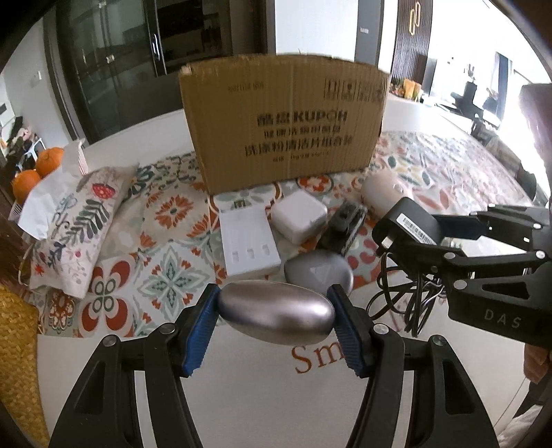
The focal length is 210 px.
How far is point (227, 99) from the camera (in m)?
0.160
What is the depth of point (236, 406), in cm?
12.1
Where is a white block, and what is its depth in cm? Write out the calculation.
Pixel: (250, 249)
Edge pixels: (222, 246), (273, 239)
Apparent size = √((273 - 222)² + (246 - 239)²) = 51 px
Actual size ≈ 4.7 cm
Distance from the camera = focal length · actual size / apparent size = 210 · 4.7 / 51 = 19.4 cm
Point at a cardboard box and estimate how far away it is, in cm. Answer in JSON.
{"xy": [267, 119], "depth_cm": 18.8}
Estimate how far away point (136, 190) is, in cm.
27.3
